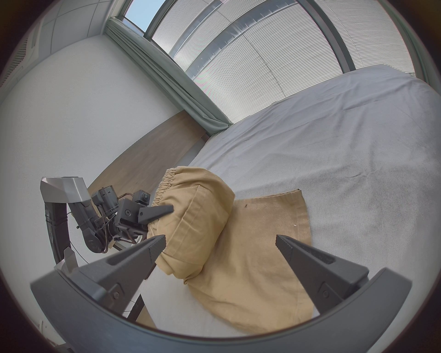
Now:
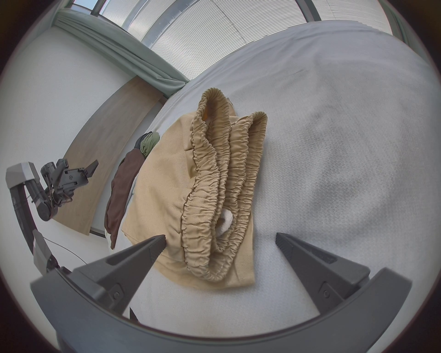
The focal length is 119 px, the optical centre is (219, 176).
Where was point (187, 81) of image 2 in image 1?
[230, 124]
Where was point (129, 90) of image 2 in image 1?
[176, 123]
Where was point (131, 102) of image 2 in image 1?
[177, 134]
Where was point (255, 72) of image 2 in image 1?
[316, 155]
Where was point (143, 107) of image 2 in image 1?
[187, 142]
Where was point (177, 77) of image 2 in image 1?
[221, 118]
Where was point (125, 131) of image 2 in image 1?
[168, 161]
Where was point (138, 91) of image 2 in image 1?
[184, 125]
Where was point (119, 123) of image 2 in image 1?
[163, 153]
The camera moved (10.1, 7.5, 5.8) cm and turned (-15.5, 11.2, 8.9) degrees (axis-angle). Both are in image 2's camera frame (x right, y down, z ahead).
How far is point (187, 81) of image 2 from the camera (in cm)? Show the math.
Same point in image 1: (230, 124)
Lens distortion: too large to triangulate
Depth ≈ 99.2 cm
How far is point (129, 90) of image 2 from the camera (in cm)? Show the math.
Same point in image 1: (176, 123)
Lens distortion: too large to triangulate
Depth ≈ 82.3 cm
